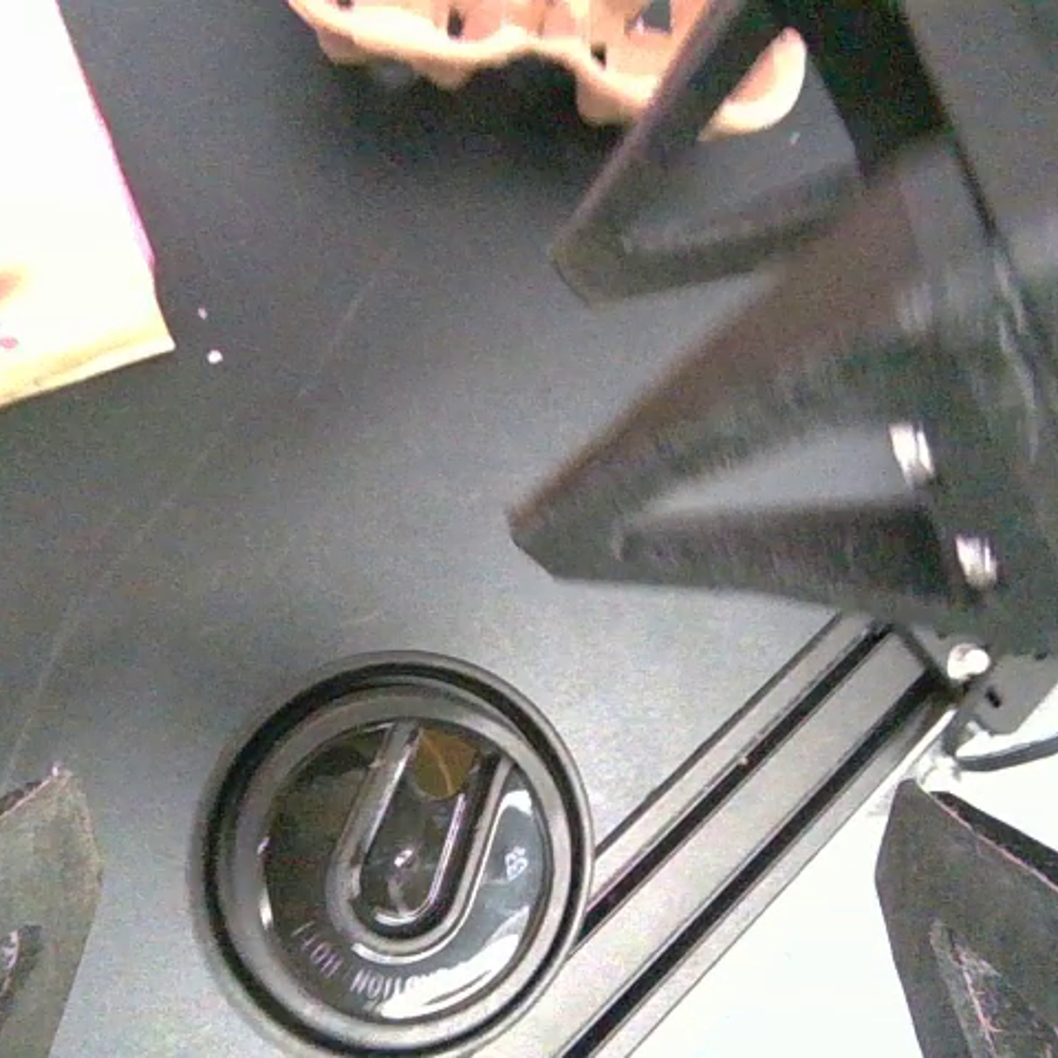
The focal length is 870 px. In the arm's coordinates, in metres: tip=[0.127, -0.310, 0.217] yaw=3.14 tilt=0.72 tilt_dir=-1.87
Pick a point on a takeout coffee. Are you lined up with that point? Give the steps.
Takeout coffee: pixel (397, 862)
Going straight down, the gripper lands at: (388, 791)
Offset right in the picture ≈ 0.002 m
Offset up in the picture ≈ -0.015 m
Picture right, in the arm's axes = (cos(yaw), sin(yaw)) = (cos(3.14), sin(3.14)) = (-1.000, 0.002)
Picture up, in the arm's axes = (-sin(yaw), cos(yaw)) = (-0.002, -1.000)
Move = offset right · picture right + offset up · picture up = 0.002 · (-1.000, 0.002) + (-0.015) · (-0.002, -1.000) = (-0.002, 0.015) m
Target = tip + move = (0.127, -0.310) + (-0.002, 0.015) = (0.125, -0.295) m
Length of the move = √((-0.002)² + 0.015²) = 0.015 m
Lined up (within 0.02 m)? 0.015 < 0.02, so yes
